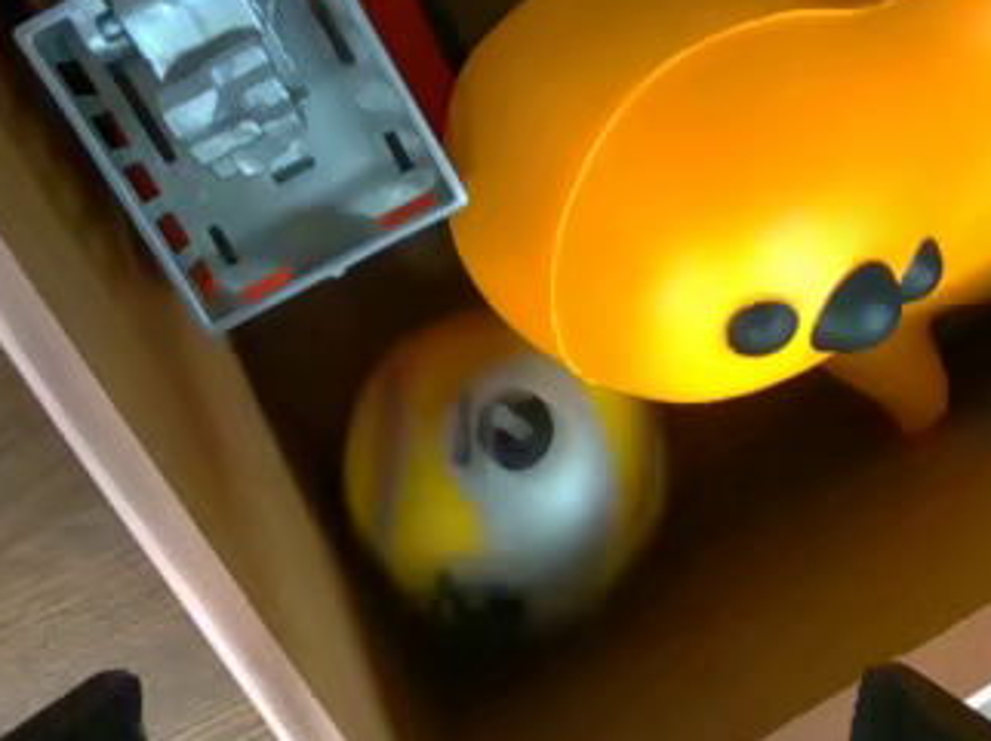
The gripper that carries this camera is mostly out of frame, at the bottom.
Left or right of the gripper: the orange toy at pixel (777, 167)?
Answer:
Right
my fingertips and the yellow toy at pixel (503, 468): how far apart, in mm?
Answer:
About 72 millimeters
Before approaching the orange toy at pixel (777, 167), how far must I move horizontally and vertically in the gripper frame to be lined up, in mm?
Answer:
Right: 33 millimeters / up: 41 millimeters
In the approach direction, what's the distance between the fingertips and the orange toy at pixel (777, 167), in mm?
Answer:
About 50 millimeters
